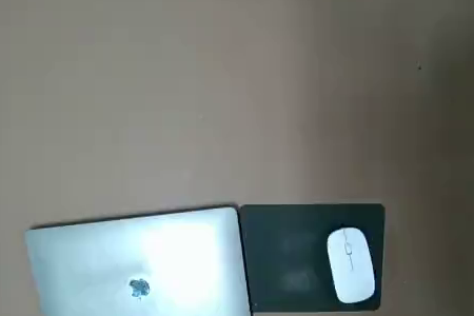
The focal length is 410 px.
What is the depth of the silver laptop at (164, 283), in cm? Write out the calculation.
Real size: about 30.4 cm
Opposite edges: (40, 298), (245, 274)
Size in pixels = sqrt((245 - 40)^2 + (298 - 274)^2) = 206 px
Depth = focal length * real size / size in pixels = 410 * 30.4 / 206 = 60.5 cm
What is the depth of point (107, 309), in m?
0.60
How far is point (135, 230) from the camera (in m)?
0.58
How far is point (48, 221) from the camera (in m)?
0.58
